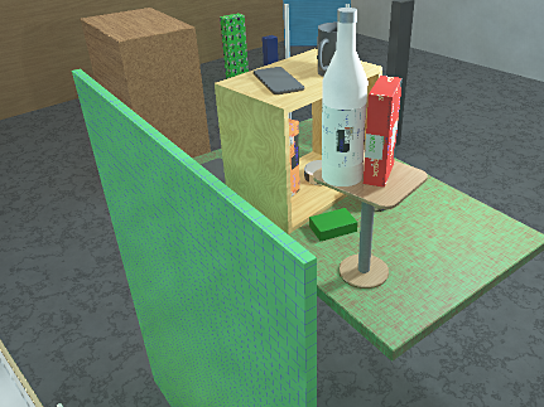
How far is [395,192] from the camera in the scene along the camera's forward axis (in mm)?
900

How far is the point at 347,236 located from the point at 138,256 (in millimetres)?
561

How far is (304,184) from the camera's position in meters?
1.371

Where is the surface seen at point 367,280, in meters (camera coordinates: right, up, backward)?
(0.200, -0.159, -1.056)

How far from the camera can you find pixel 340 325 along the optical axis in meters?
2.049

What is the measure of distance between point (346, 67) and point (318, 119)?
0.635 meters

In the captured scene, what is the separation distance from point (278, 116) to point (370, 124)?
0.256 meters

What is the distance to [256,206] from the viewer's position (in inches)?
49.55

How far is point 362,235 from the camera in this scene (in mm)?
1022

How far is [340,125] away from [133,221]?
648mm

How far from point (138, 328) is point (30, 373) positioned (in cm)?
39.1

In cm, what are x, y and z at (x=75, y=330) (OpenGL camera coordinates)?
(-77.3, -50.3, -211.9)

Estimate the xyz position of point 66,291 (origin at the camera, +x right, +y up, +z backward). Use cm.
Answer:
(-88.1, -38.0, -231.2)

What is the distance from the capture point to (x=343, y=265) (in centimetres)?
109.9

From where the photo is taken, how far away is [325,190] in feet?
4.399

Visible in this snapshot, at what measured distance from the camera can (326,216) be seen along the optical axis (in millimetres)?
1217

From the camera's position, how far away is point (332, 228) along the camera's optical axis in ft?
3.856

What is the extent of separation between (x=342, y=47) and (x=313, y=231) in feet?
1.681
